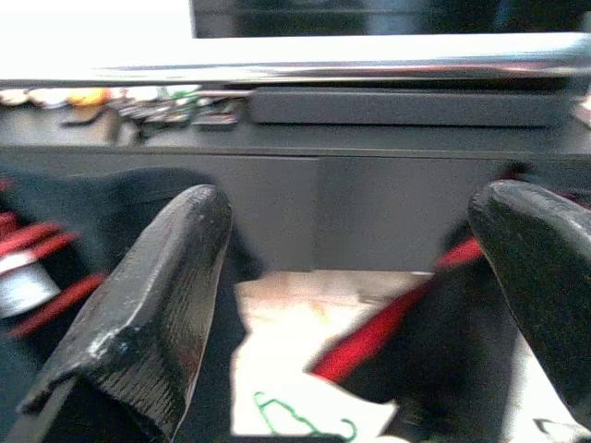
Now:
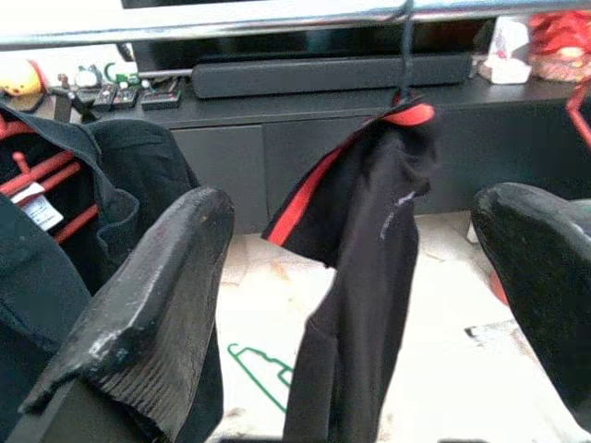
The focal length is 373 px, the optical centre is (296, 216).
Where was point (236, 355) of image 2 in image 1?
[261, 406]
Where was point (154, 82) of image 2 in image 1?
[214, 100]
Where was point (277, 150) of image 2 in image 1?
[331, 187]
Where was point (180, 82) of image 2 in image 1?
[239, 103]
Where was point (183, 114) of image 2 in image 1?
[235, 138]
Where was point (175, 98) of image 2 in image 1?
[229, 120]
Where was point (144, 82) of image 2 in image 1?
[202, 101]
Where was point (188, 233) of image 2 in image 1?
on the gripper
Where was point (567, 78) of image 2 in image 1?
out of view
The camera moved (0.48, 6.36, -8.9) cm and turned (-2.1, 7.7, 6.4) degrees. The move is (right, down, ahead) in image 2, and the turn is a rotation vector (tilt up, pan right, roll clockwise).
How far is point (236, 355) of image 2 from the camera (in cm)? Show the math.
Same point in image 1: (261, 406)
Lens distortion: small
With the camera's turn undone = (261, 406) rotated by (2.1, -7.7, -6.4) degrees = (232, 398)
Shift in y = 398 - 355 = 43 px
Pixels from centre = 398 - 216 = 182 px
Depth = (focal length * move down - pixels from centre * move ahead) / shift = (373 * 6.36 - 182 * (-8.9)) / 43 = (2372.28 - (-1619.8)) / 43 = 3992.08 / 43 = 92.8 cm
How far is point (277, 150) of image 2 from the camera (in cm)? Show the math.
Same point in image 1: (331, 187)
Lens distortion: small
With the camera's turn undone = (331, 187) rotated by (2.1, -7.7, -6.4) degrees = (277, 172)
Shift in y = 172 - 150 = 22 px
Pixels from centre = 172 - 216 = -44 px
Depth = (focal length * move down - pixels from centre * move ahead) / shift = (373 * 6.36 - (-44) * (-8.9)) / 22 = (2372.28 - 391.6) / 22 = 1980.68 / 22 = 90.0 cm
